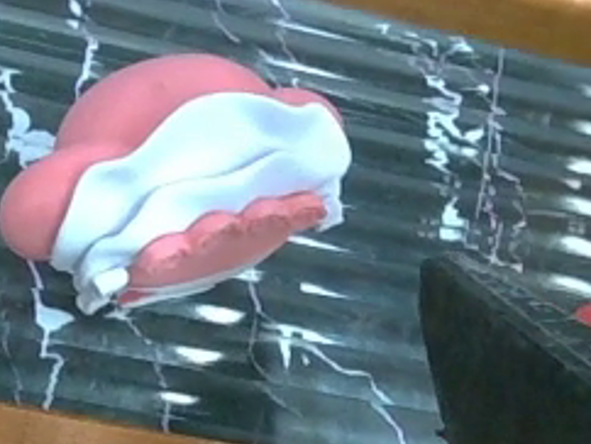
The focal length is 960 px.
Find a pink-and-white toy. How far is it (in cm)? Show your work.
Location: (184, 169)
Edge pixels: (18, 252), (323, 99)
Size in the image = √((323 − 18)² + (252 − 99)²) = 341 px
Real size ≈ 5.3 cm
Distance = focal length × real size / size in the image = 960 × 5.3 / 341 = 14.9 cm
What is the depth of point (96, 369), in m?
0.201
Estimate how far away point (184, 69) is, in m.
0.151
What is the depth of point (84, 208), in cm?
13.6
